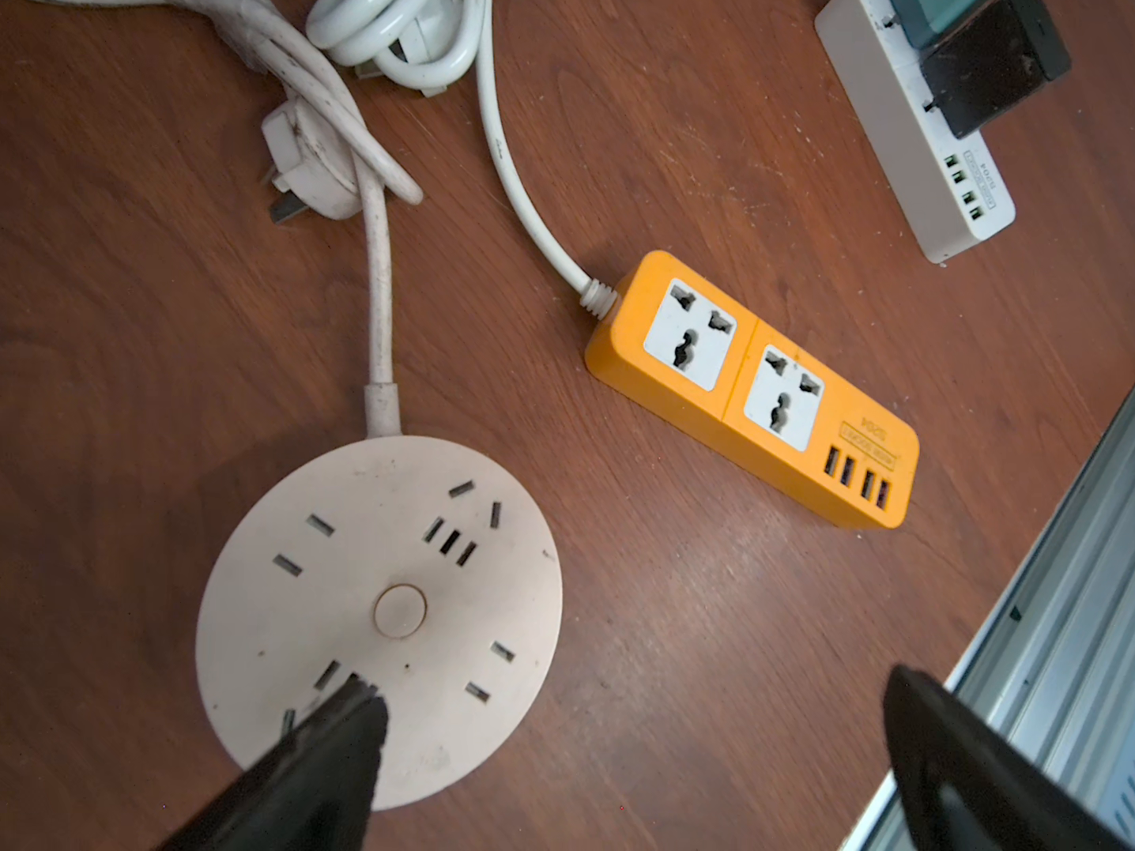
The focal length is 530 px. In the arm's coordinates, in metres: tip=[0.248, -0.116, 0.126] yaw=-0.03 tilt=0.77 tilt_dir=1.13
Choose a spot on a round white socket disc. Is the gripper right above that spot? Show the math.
Round white socket disc: pixel (378, 616)
Where the gripper would land: (546, 610)
Error right in the picture ≈ -0.050 m
Error up in the picture ≈ 0.001 m
Picture right, in the arm's axes = (cos(yaw), sin(yaw)) = (cos(-0.03), sin(-0.03)) = (1.000, -0.030)
Picture up, in the arm's axes = (-sin(yaw), cos(yaw)) = (0.030, 1.000)
Move = error right × picture right + error up × picture up = -0.050 × (1.000, -0.030) + 0.001 × (0.030, 1.000) = (-0.050, 0.003) m
Goal = tip + move = (0.248, -0.116) + (-0.050, 0.003) = (0.198, -0.113) m
Length of the move = √((-0.050)² + 0.003²) = 0.050 m
Lined up (within 0.02 m)? 0.050 ≥ 0.02, so no
